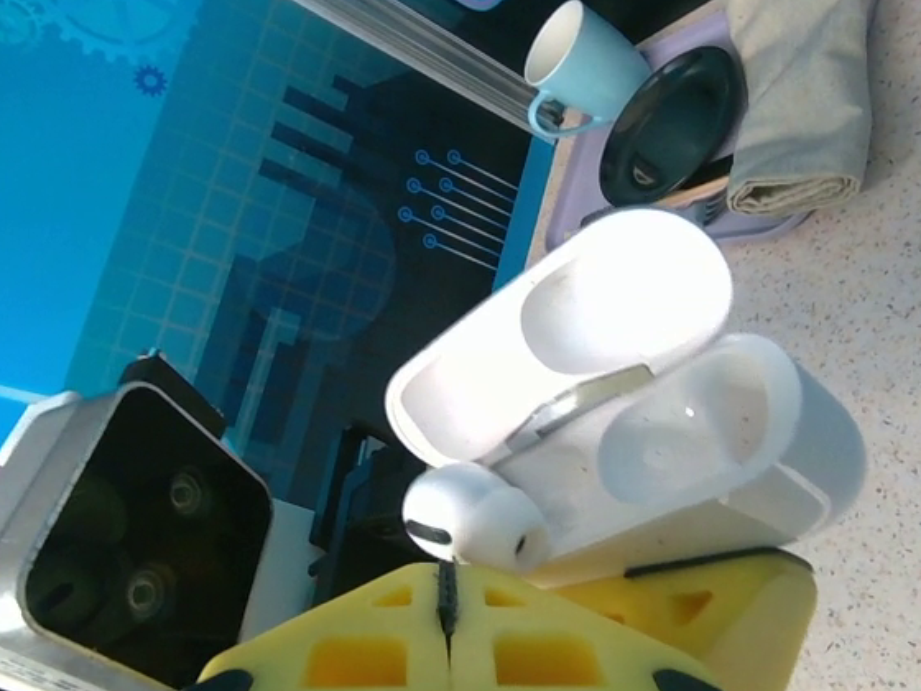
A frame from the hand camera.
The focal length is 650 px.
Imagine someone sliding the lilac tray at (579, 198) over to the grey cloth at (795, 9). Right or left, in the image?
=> right
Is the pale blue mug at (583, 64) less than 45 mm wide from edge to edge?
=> no
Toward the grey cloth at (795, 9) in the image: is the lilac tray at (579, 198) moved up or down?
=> up
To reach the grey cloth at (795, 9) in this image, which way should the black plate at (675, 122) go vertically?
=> up
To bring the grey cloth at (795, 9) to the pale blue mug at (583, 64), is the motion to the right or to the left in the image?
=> left
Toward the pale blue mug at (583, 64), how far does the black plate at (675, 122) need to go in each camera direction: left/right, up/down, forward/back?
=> left: 76 mm, up: 62 mm and forward: 24 mm
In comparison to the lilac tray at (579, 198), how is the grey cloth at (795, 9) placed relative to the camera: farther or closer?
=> closer
